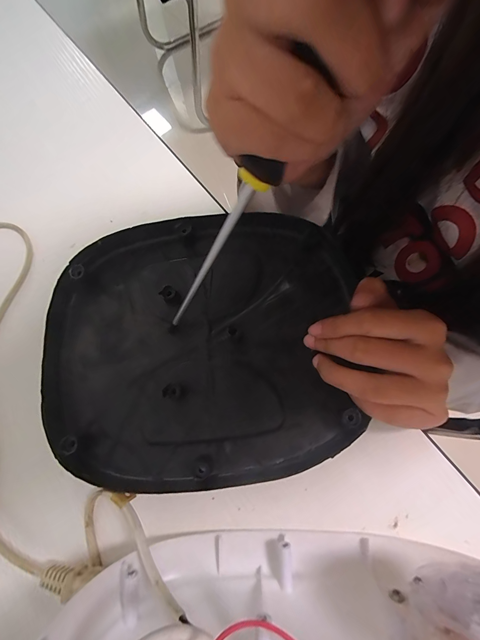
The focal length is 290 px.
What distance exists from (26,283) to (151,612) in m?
0.243

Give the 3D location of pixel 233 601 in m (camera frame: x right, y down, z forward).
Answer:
(-0.004, 0.158, 0.164)

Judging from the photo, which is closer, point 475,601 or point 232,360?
point 475,601

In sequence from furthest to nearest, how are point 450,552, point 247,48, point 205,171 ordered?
1. point 205,171
2. point 450,552
3. point 247,48

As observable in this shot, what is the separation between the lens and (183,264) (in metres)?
0.234

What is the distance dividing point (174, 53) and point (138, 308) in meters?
1.649

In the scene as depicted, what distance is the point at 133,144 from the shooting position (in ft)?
2.441

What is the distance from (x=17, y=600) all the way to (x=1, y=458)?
8.7 cm

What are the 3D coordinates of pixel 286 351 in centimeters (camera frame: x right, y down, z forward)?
(3.4, 2.3, 21.6)

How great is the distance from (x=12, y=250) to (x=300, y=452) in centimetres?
28.1

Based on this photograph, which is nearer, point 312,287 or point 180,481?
point 180,481

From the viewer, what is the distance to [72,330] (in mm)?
223

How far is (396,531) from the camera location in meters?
0.181

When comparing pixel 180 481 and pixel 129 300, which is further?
pixel 129 300

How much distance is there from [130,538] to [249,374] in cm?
13.1

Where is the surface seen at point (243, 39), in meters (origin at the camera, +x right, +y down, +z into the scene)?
(0.001, -0.097, 0.101)

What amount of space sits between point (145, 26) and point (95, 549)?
1775 mm

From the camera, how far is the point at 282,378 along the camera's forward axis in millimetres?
211

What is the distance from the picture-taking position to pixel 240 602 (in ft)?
0.536

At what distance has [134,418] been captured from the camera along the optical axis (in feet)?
0.679

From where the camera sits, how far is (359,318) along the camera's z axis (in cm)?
16.8

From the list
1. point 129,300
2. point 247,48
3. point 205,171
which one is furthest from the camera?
point 205,171

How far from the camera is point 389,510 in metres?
0.187
